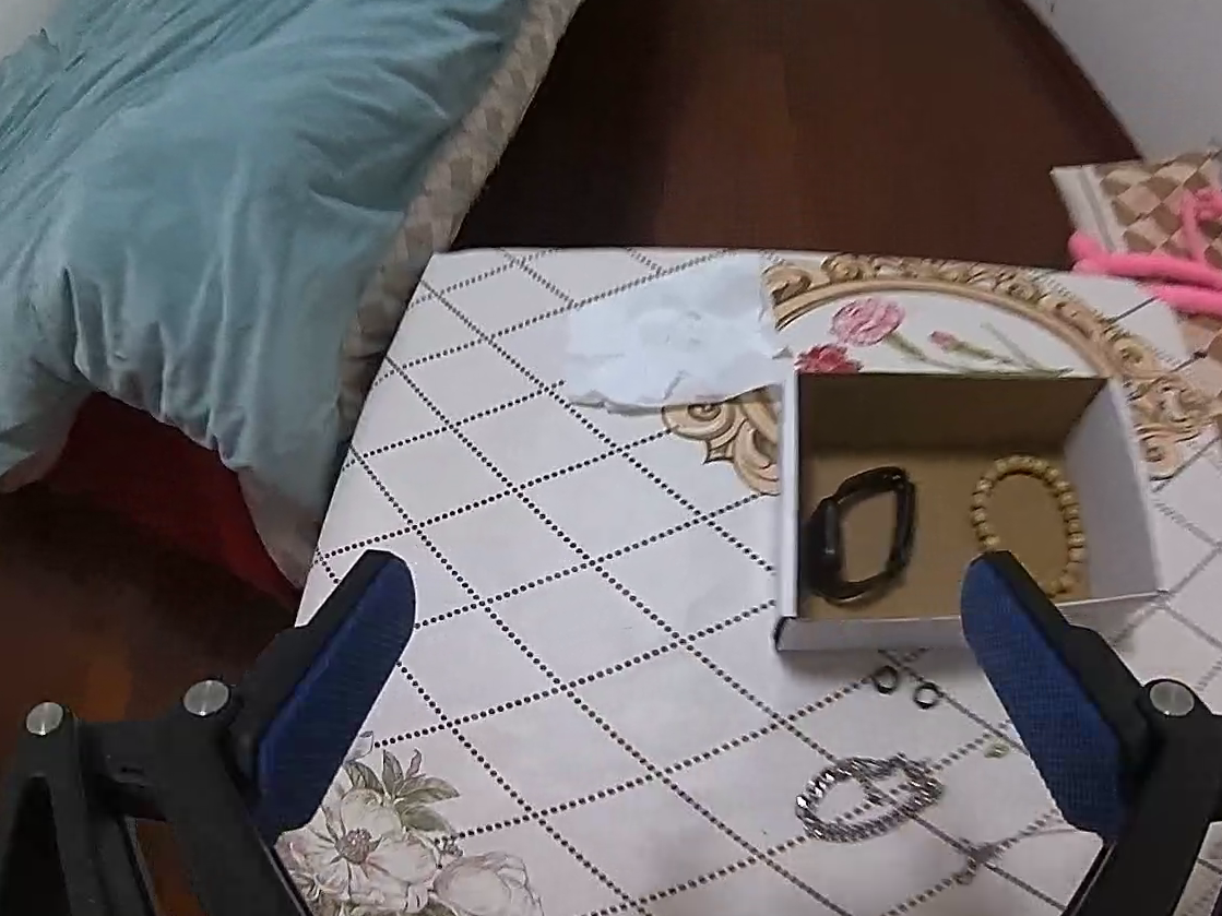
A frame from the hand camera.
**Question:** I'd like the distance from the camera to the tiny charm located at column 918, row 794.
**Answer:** 0.253m

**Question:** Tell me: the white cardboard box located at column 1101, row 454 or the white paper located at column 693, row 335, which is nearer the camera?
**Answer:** the white cardboard box

